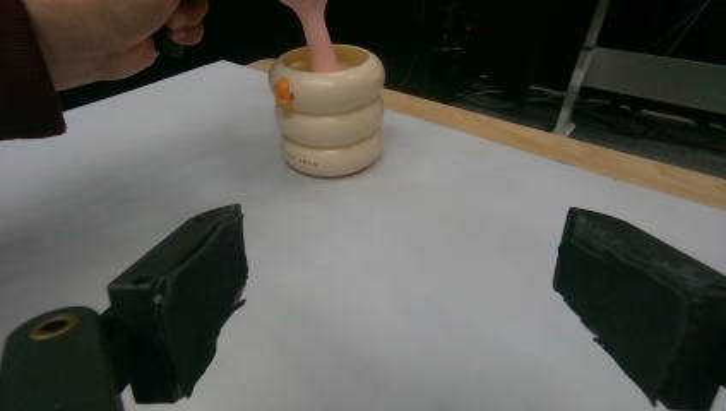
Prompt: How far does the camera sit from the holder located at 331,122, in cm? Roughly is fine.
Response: 31

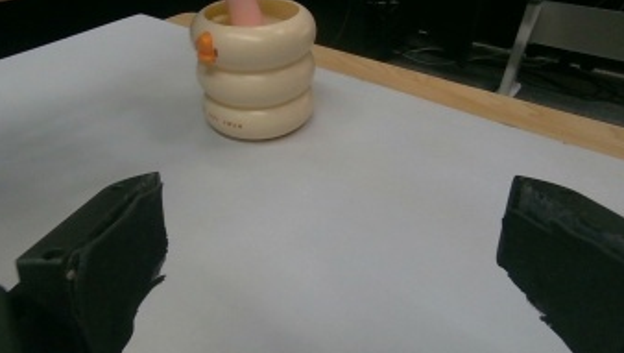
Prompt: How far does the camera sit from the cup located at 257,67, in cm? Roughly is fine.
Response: 30

